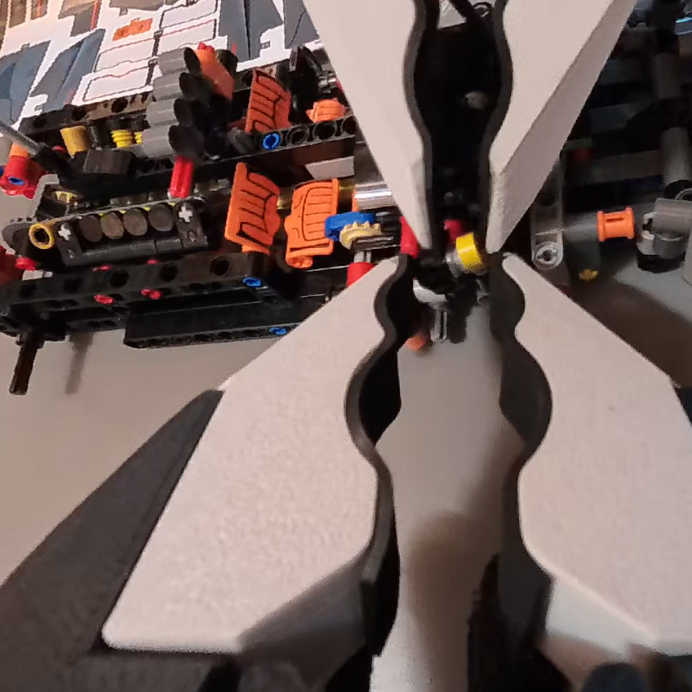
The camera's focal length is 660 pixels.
the spot at x=522, y=507 depth ... 74 mm
camera depth of the spot at x=432, y=258 ... 151 mm
distance camera to the spot at x=230, y=642 ... 66 mm
the spot at x=551, y=642 depth (from camera) ... 69 mm
the spot at x=351, y=631 distance to camera ... 74 mm
true distance the spot at x=405, y=180 to the spot at x=326, y=210 ... 52 mm
deeper of the spot at x=405, y=180 and the spot at x=326, y=210 ... the spot at x=326, y=210
